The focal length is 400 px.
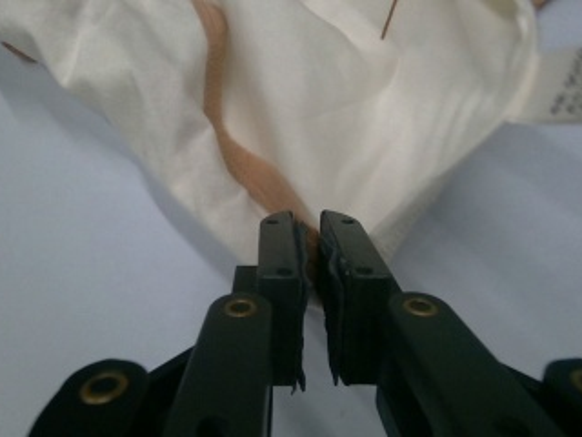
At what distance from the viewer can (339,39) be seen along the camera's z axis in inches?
6.15

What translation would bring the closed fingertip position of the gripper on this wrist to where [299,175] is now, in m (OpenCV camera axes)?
(-0.001, -0.020, 0.010)

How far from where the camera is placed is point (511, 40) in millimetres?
136

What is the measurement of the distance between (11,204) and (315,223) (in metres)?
0.13

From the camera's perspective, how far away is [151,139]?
0.447ft

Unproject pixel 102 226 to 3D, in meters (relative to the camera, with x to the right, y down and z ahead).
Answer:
(-0.070, 0.003, 0.144)

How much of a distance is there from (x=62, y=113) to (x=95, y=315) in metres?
0.10

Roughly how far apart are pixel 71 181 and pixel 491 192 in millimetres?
156

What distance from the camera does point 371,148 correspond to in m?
0.13

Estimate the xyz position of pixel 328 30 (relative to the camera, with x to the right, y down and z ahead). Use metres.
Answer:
(0.015, -0.076, 0.160)

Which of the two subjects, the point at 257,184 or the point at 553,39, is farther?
the point at 553,39

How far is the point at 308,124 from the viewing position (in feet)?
0.44

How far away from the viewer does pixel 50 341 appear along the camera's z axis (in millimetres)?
127

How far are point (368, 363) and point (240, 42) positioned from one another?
0.13 m

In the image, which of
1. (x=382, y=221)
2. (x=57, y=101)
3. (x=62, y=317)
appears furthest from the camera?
(x=57, y=101)

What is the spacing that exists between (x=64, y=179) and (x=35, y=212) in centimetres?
1.7

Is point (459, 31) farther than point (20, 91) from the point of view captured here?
No

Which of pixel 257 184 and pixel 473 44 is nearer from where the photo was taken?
pixel 257 184

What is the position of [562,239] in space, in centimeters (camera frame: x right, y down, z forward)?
(8.4, 0.6, 12.5)

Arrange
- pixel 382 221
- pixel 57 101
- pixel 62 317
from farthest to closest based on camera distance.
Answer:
pixel 57 101 → pixel 62 317 → pixel 382 221

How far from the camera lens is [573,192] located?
0.13m

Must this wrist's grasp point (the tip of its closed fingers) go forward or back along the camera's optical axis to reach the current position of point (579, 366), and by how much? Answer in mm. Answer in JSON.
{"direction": "back", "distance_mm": 54}

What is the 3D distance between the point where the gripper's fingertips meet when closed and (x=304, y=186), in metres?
0.02

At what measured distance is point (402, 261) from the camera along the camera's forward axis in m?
0.12

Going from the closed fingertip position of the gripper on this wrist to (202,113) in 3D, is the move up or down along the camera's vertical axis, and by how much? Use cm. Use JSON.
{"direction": "up", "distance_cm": 4.4}

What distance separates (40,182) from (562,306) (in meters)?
0.19

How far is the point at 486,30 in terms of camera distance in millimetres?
141
